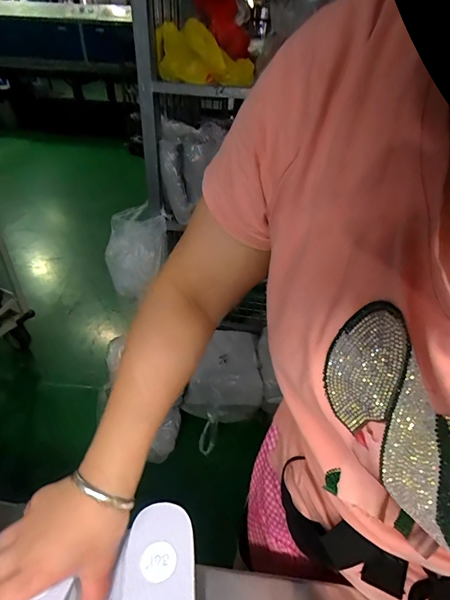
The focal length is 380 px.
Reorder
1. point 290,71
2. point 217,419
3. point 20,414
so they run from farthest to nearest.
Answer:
point 20,414, point 217,419, point 290,71

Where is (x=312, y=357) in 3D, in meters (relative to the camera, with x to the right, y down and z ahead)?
(0.053, 0.035, 0.228)

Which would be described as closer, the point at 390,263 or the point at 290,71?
the point at 390,263

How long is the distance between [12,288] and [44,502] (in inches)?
61.99

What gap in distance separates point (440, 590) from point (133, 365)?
275 millimetres

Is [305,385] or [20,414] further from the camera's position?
[20,414]

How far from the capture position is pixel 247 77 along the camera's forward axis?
1.06 metres

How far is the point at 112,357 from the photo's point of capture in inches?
48.95

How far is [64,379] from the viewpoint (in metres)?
1.71

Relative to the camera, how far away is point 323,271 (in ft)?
0.71

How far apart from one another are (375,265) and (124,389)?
0.727 feet

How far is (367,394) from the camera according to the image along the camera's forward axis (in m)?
0.21

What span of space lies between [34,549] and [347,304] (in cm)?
28.0

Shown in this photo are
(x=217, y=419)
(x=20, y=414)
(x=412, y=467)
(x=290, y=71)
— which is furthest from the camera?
(x=20, y=414)

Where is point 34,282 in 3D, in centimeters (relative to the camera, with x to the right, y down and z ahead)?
(-101.7, -9.5, 200.4)

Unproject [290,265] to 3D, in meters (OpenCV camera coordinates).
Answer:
(0.040, -0.021, 0.233)

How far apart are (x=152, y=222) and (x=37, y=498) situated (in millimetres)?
979

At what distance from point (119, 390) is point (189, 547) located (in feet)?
0.45

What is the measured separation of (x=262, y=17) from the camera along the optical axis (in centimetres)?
103.1

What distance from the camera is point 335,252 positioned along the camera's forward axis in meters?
0.21

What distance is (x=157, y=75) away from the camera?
3.238 feet

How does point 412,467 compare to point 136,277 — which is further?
point 136,277

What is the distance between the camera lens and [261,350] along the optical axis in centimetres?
127.5
